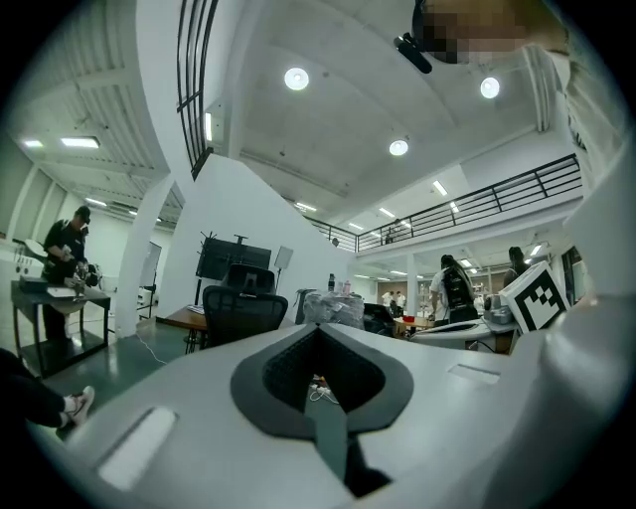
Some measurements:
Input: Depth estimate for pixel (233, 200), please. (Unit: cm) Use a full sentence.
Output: The range from the camera to pixel (233, 200) is 279 cm.
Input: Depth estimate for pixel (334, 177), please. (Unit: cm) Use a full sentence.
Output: The range from the camera to pixel (334, 177) is 668 cm.
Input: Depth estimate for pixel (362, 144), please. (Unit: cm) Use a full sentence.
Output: The range from the camera to pixel (362, 144) is 480 cm.
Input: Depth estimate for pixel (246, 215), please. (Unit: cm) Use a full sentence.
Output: The range from the camera to pixel (246, 215) is 289 cm.
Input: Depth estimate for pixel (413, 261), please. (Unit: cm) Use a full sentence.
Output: The range from the camera to pixel (413, 261) is 408 cm.
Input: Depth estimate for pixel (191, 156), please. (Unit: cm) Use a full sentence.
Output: The range from the camera to pixel (191, 156) is 220 cm.
